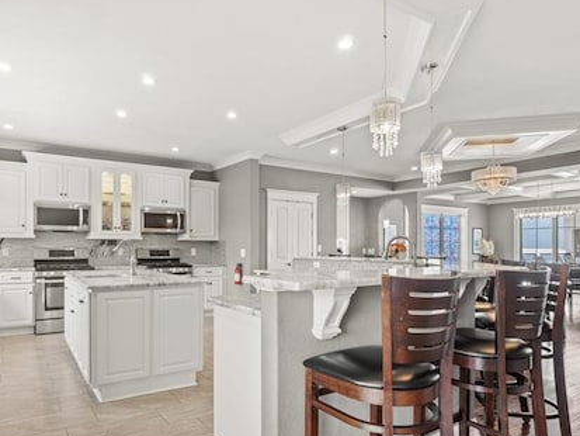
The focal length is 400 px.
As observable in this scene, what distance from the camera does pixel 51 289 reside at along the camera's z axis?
16.7 feet

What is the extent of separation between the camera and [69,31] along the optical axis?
2836mm

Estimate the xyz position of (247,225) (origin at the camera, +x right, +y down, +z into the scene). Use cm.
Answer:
(-71, 14, 653)

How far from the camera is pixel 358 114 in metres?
4.55

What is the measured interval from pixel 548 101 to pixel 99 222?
5.93 m

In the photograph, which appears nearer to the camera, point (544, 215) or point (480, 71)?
point (480, 71)

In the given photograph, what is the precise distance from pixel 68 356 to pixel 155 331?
5.59ft

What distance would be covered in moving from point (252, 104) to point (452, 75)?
197cm

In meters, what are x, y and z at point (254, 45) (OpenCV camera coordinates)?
(-0.28, -1.31, 3.14)

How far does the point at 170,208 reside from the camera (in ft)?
21.6

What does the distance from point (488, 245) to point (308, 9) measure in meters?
8.84

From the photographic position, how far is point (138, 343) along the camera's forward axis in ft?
10.2

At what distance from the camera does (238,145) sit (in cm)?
613

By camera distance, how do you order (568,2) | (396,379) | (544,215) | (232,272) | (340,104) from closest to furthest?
(396,379) < (568,2) < (340,104) < (232,272) < (544,215)

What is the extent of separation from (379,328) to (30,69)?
356cm

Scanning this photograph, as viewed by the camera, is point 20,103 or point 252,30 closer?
point 252,30

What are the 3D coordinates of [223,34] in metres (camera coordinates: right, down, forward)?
(-0.49, -1.32, 2.96)

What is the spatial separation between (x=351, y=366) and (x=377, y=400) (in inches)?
6.8

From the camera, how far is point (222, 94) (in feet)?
13.5

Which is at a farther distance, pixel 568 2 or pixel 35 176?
pixel 35 176

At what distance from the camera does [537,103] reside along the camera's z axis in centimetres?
457

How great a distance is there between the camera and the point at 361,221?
10.6 meters

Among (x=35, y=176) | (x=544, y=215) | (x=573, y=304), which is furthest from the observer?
(x=544, y=215)
